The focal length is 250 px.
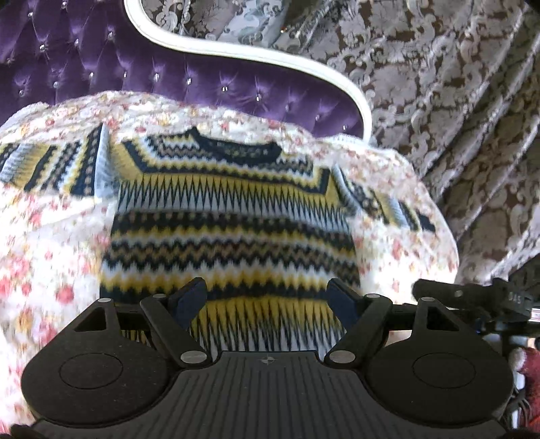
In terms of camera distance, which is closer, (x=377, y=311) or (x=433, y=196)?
(x=377, y=311)

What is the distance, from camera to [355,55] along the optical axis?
1.832 feet

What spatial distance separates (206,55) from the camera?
516 millimetres

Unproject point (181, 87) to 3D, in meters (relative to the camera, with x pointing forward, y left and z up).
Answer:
(0.550, 0.219, 0.357)

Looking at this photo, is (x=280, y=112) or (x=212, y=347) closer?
(x=212, y=347)

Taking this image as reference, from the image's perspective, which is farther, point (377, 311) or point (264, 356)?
point (377, 311)

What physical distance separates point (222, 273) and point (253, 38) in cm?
57.1

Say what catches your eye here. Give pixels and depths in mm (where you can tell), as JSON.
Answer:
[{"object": "purple tufted headboard", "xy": [169, 77], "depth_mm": 527}, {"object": "small knitted sweater", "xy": [230, 216], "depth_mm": 345}, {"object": "floral bedspread", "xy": [47, 256]}]

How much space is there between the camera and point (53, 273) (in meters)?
0.20

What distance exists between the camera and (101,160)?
0.967ft

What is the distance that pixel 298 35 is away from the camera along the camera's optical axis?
1.515 ft

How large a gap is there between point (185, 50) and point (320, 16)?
338 mm

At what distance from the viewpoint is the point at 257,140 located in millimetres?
528

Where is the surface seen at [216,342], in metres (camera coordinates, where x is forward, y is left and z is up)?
(0.233, 0.051, -0.117)

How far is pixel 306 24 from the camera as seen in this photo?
0.43m

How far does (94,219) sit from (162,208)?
96 millimetres

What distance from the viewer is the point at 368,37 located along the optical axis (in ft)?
1.65

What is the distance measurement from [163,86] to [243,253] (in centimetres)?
51.3
